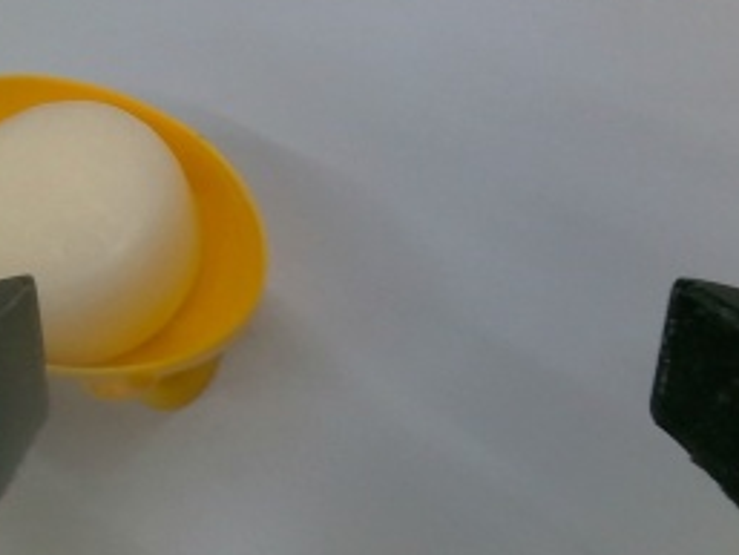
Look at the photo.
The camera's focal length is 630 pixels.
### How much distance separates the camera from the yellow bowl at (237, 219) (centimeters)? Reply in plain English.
The z-distance from the camera to the yellow bowl at (237, 219) is 15.5 centimeters.

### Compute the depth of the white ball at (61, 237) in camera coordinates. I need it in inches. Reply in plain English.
The white ball at (61, 237) appears at a camera distance of 5.1 inches.

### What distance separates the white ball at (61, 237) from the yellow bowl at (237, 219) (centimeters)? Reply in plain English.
From the white ball at (61, 237) to the yellow bowl at (237, 219) it is 4.3 centimeters.

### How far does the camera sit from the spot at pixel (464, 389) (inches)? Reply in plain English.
The estimated depth of the spot at pixel (464, 389) from the camera is 7.2 inches.

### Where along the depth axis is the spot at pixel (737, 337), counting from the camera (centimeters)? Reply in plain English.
In this image, the depth of the spot at pixel (737, 337) is roughly 8.4 centimeters.

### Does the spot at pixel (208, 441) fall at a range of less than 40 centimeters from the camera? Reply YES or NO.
YES

